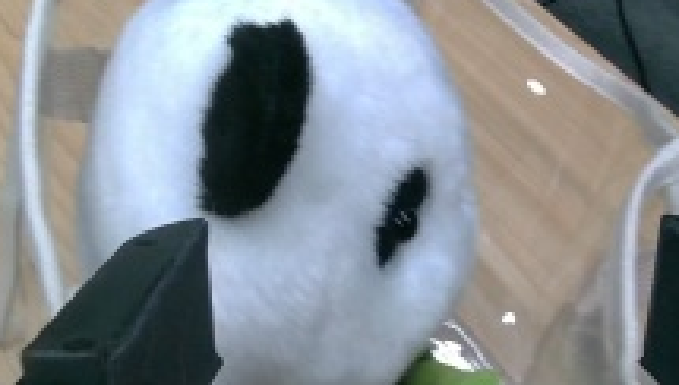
What's the 3D distance point [342, 112] to the panda plush at [285, 225]?
Answer: 2.8 cm
Say which is more distant from the camera: point [112, 285] or point [172, 127].
Answer: point [172, 127]
The panda plush at [285, 225] is how far from the camera?
Answer: 14.3 cm
How long would a straight line from point [402, 124] to point [604, 219] be?
Answer: 29.1 cm
Depth estimate for point [342, 112], please.
Answer: 15.1 cm
the depth at point [219, 86]?
Answer: 13.5 cm
Estimate the distance between the camera and point [604, 219].
Answer: 41.2 cm
